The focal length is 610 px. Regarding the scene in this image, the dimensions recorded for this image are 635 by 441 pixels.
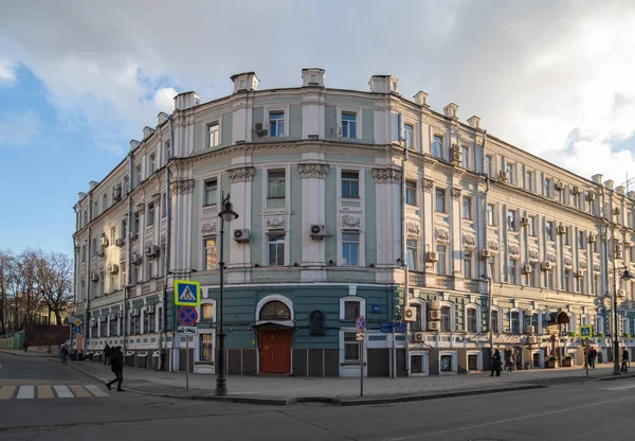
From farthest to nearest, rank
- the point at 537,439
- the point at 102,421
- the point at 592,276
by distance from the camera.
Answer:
the point at 592,276
the point at 102,421
the point at 537,439

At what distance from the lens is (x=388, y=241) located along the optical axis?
30.6m

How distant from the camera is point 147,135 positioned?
3969 cm

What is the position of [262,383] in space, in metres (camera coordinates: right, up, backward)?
(-2.21, -6.58, -24.62)

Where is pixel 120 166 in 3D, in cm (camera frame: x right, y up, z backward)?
(-1451, 393, -4472)

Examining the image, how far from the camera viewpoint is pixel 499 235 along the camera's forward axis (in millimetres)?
38250

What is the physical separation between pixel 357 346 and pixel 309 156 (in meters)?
9.56

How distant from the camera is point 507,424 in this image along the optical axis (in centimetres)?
1302

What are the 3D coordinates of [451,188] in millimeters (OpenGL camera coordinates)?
(7621, 1837, -34625)

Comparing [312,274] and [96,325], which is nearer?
[312,274]

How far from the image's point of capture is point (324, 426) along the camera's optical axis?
1302 cm

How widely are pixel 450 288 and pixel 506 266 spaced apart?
6.85m

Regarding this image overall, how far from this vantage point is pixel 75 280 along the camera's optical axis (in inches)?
2244

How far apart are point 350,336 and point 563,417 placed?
15683 mm

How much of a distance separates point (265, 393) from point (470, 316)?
1815cm

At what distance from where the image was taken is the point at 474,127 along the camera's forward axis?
121 ft

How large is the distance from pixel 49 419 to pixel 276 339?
16.2 meters

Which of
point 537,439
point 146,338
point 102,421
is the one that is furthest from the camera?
point 146,338

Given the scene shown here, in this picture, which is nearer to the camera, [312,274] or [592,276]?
[312,274]

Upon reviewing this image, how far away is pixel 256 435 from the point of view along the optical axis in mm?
11727

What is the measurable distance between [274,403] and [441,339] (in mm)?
16377

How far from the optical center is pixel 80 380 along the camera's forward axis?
27391mm

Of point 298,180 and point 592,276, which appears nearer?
point 298,180
